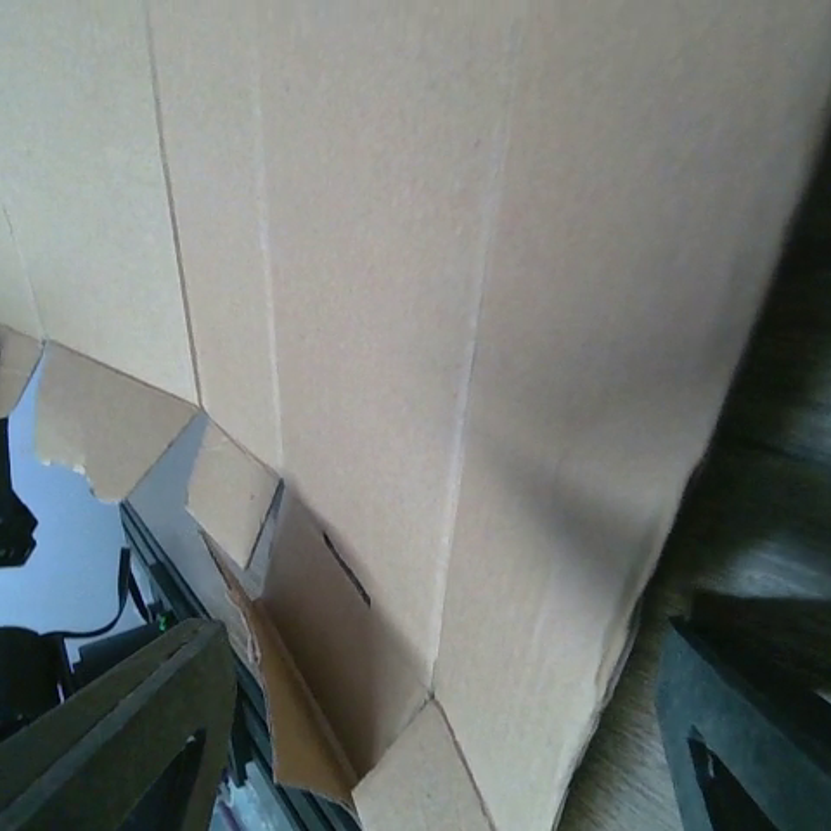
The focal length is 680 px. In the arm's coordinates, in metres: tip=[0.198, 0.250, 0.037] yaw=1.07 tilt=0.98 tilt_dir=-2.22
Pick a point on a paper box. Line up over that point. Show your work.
Paper box: at (445, 251)
Spot straight below the gripper: (574, 604)
Gap right in the picture ≈ -0.027 m
Gap up in the picture ≈ 0.054 m
Picture right, in the arm's axes = (cos(yaw), sin(yaw)) = (cos(1.07), sin(1.07)) = (0.480, 0.877)
Picture up, in the arm's axes = (-sin(yaw), cos(yaw)) = (-0.877, 0.480)
Move = gap right × picture right + gap up × picture up = -0.027 × (0.480, 0.877) + 0.054 × (-0.877, 0.480) = (-0.060, 0.002) m
New position = tip + move = (0.198, 0.250) + (-0.060, 0.002) = (0.138, 0.252) m
Length of the move = √((-0.060)² + 0.002²) = 0.060 m
Lined up to begin with (within 0.02 m)? 0.060 ≥ 0.02, so no
